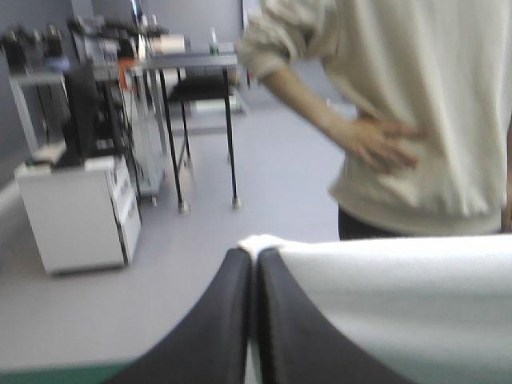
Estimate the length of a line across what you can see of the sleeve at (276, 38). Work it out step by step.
Actual span: about 22.0 cm
Opposite edges: (242, 38), (338, 38)
Span in the image = 338 - 242 = 96 px
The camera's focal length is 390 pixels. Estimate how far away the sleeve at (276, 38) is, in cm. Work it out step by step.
Depth = focal length * actual span / span in the image = 390 * 22.0 / 96 = 89.4 cm
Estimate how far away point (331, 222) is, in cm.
255.8
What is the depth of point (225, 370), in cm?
6.1
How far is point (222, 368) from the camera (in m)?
0.062
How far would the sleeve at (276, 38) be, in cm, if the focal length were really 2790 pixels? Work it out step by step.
Depth = focal length * actual span / span in the image = 2790 * 22.0 / 96 = 639.4 cm
